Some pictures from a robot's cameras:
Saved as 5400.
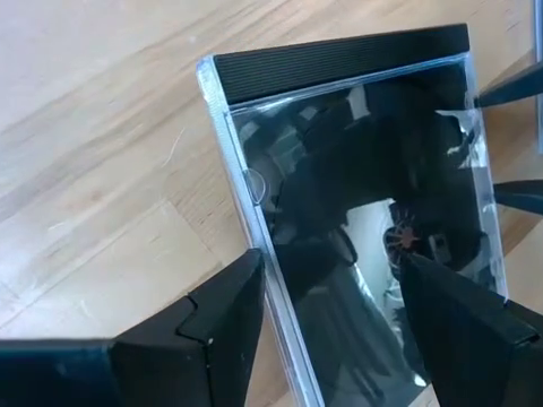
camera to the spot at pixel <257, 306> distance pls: Around 9.1 centimeters
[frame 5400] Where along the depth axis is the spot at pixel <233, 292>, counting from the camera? Around 7.8 centimeters
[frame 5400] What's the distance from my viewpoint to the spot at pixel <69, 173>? Around 12.5 centimeters
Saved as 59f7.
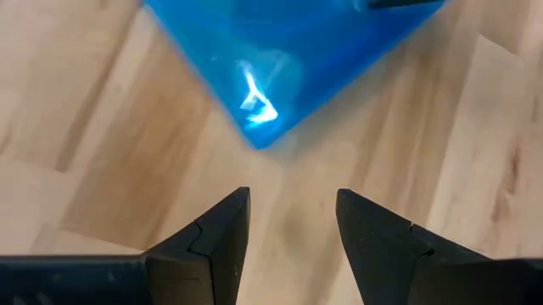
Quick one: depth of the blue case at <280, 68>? Around 12.9 centimeters
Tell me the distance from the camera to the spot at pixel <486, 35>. Around 16.6 centimeters
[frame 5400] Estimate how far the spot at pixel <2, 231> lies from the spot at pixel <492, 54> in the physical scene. Around 21.9 centimeters
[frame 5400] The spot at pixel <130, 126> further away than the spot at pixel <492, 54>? No
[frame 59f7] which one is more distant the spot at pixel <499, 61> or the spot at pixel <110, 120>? The spot at pixel <499, 61>
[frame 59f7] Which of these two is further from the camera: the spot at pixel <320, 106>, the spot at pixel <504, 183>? The spot at pixel <504, 183>
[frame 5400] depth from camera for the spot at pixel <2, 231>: Around 12.1 centimeters
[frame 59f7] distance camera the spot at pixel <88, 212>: Around 11.0 centimeters
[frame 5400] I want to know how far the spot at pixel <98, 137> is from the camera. Around 12.6 centimeters
